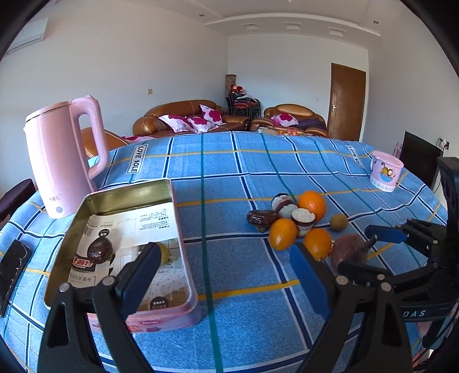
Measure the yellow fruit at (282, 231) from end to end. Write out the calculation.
True size ~ 3.7 cm
Edges: (280, 250), (285, 218)
Apparent size = sqrt((285 - 280)**2 + (250 - 218)**2) = 32 px
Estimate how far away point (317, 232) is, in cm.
17.8
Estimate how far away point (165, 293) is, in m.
0.15
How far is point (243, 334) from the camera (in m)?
0.11
